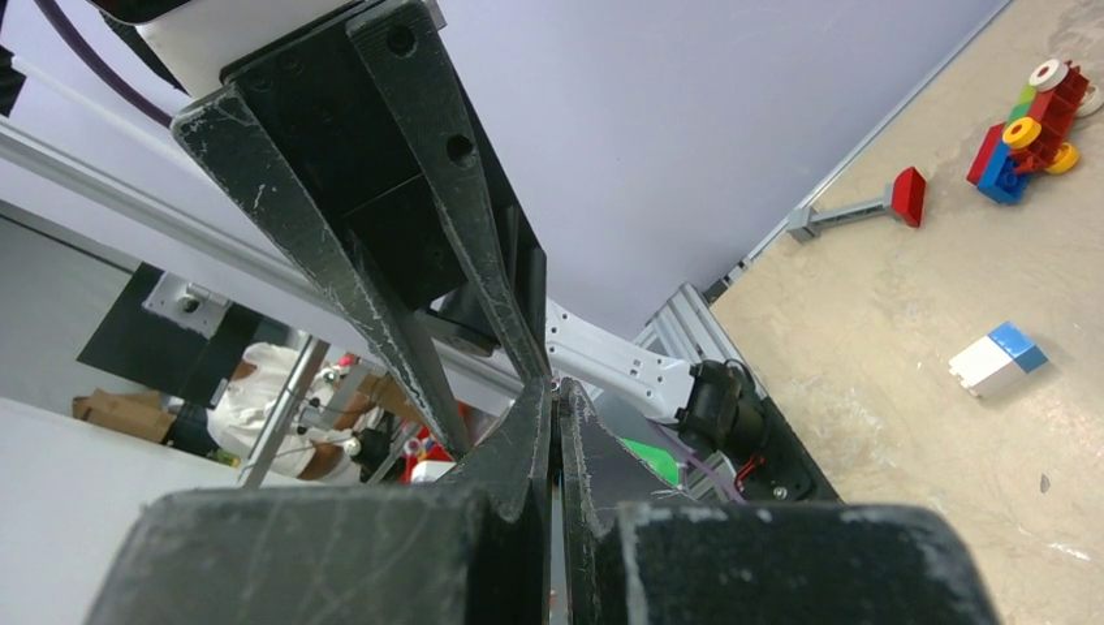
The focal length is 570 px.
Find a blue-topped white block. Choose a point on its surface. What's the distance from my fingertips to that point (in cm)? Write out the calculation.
Where the fingertips would meet: pixel (555, 420), depth ~ 14.8 cm
Blue-topped white block: pixel (995, 363), depth ~ 48.1 cm
Forward = object depth - fingertip depth = 48.1 - 14.8 = 33.3 cm
Right of the fingertips ~ 37.4 cm
Down from the fingertips ~ 1.1 cm
Straight-line distance = sqrt(forward**2 + right**2 + down**2) = sqrt(33.3**2 + 37.4**2 + 1.1**2) = 50.1 cm
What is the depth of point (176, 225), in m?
0.67
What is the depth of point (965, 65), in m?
0.68
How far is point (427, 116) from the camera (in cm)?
15.9
